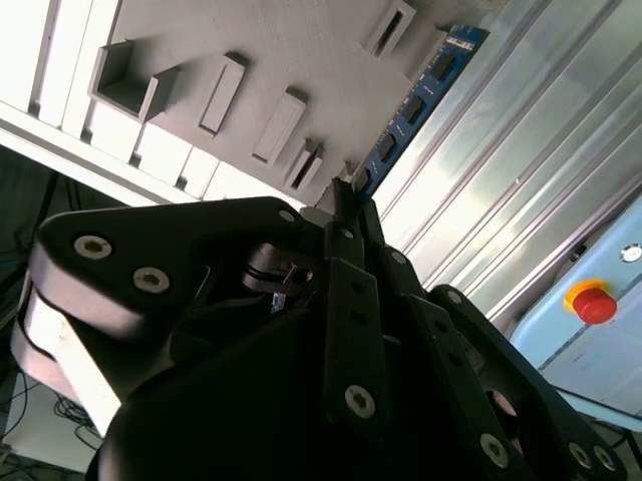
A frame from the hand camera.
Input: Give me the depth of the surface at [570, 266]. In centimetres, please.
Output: 33.7 centimetres
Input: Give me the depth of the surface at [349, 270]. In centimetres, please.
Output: 9.8 centimetres
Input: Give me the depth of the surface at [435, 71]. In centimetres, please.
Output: 13.8 centimetres
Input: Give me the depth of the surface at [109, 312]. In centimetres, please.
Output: 6.7 centimetres
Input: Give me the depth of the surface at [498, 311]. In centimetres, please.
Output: 38.9 centimetres
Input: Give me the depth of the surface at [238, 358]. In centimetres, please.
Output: 6.9 centimetres
